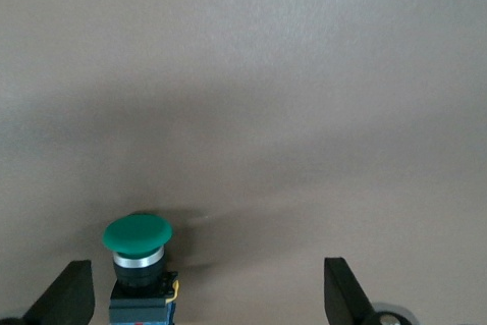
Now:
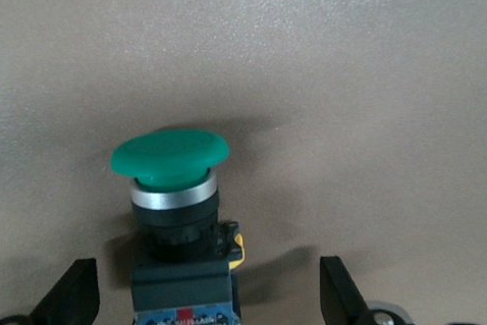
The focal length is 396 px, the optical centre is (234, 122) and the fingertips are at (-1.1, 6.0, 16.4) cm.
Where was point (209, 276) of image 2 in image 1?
[154, 306]
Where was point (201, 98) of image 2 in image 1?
[161, 192]
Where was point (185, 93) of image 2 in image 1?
[152, 188]
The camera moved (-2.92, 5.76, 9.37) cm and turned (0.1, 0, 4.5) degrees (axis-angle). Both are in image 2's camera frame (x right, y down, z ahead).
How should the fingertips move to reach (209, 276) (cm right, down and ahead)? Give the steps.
In image 1: (154, 306)
Lens distortion: small
Corrected for the turn = (154, 306) rotated by (-0.1, 0, -4.5) degrees = (169, 313)
Parallax in x = 169 - 209 = -40 px
Pixels from centre = 169 - 234 = -65 px
Depth = (focal length * move right - pixels from centre * move ahead) / parallax = (396 * (-2.92) - (-65) * 9.37) / (-40) = (-1156.32 - (-609.05)) / (-40) = -547.27 / (-40) = 13.7 cm
Right of the camera = (x - centre x) * depth / focal length = (209 - 234) * 13.7 / 396 = -0.9 cm
Down from the camera = (y - centre y) * depth / focal length = (276 - 122) * 13.7 / 396 = 5.3 cm
Offset = (right, down, depth) - fingertips = (-0.9, 5.3, 13.7) - (-1.1, 6.0, 16.4) = (0.2, -0.7, -2.7) cm
Is that point where the fingertips would close? yes
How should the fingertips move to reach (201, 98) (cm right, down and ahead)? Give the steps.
In image 1: (161, 192)
Lens distortion: small
Corrected for the turn = (161, 192) rotated by (-0.1, 0, -4.5) degrees = (167, 198)
Parallax in y = 198 - 98 = 100 px
Pixels from centre = 198 - 122 = 76 px
Depth = (focal length * move down - pixels from centre * move ahead) / parallax = (396 * 5.76 - 76 * 9.37) / 100 = (2280.96 - 712.12) / 100 = 1568.84 / 100 = 15.7 cm
Right of the camera = (x - centre x) * depth / focal length = (201 - 234) * 15.7 / 396 = -1.3 cm
Down from the camera = (y - centre y) * depth / focal length = (98 - 122) * 15.7 / 396 = -1.0 cm
Offset = (right, down, depth) - fingertips = (-1.3, -1.0, 15.7) - (-1.1, 6.0, 16.4) = (-0.2, -7.0, -0.7) cm
Is that point where the fingertips would close? no
